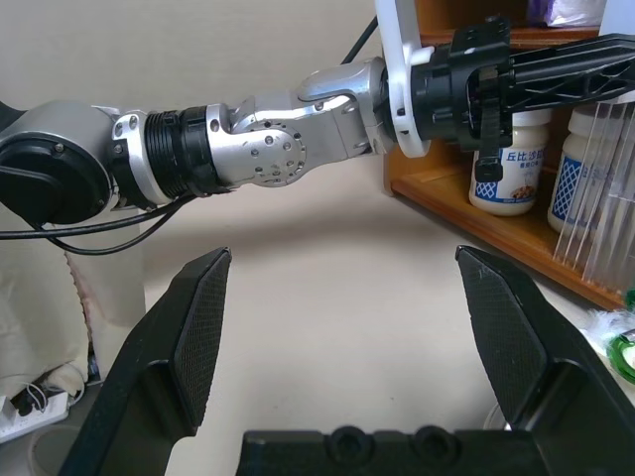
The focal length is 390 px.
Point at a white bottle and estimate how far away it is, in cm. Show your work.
Position in the image: (587, 153)
Endpoints: (571, 223), (602, 109)
Apparent size = √((602 − 571)² + (223 − 109)²) = 118 px
True size ≈ 7.3 cm
Distance = focal length × true size / apparent size = 390 × 7.3 / 118 = 24.1 cm
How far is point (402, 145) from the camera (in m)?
0.225
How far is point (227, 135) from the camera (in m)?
0.243
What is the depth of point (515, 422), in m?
0.075
